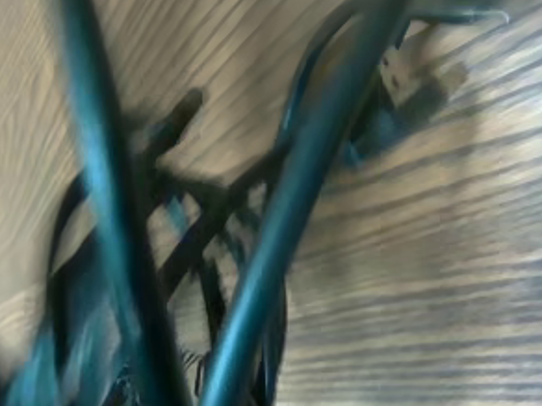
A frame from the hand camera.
The camera is separated from the spot at 464,345 by 18.6 cm.
Measured from the camera, the spot at 331,203 is 21.3 cm away.
The photo places the spot at 327,190 at a depth of 21.3 cm.
